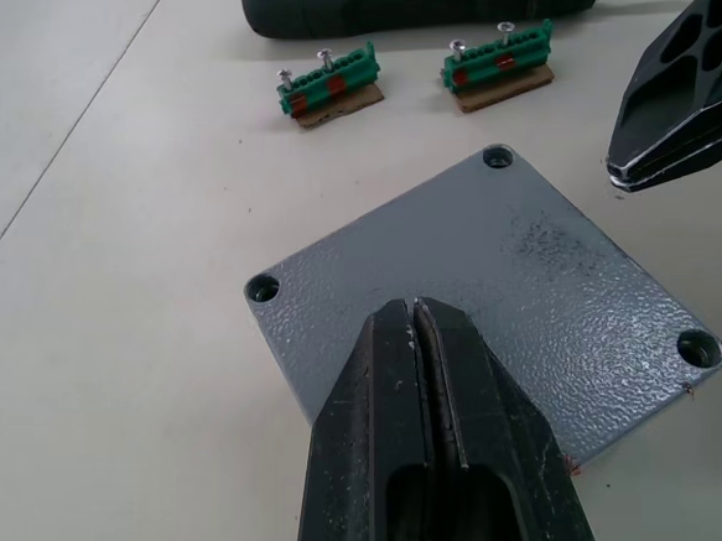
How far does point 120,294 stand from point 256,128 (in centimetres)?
9.1

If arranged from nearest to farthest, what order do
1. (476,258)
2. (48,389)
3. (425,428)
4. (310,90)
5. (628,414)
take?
(425,428)
(628,414)
(476,258)
(48,389)
(310,90)

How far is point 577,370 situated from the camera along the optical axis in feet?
0.315

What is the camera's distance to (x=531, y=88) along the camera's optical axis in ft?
0.668

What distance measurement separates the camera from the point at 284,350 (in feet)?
0.365

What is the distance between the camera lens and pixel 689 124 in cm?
9.2

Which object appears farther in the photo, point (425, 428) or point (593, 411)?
point (593, 411)

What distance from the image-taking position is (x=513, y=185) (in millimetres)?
125

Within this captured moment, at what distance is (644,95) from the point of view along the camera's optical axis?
10.4 cm

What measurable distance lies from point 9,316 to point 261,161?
11.3 centimetres

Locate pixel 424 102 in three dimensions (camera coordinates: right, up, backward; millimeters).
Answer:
(27, 72, -209)

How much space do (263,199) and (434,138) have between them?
0.073 m

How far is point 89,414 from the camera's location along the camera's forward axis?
15.5cm

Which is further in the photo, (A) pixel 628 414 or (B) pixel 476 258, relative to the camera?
(B) pixel 476 258

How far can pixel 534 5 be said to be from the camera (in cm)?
21.4

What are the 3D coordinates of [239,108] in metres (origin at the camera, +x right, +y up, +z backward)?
(-0.056, 0.075, -0.224)

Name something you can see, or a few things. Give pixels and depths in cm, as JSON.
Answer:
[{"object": "lid", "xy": [513, 290], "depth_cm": 10.7}]
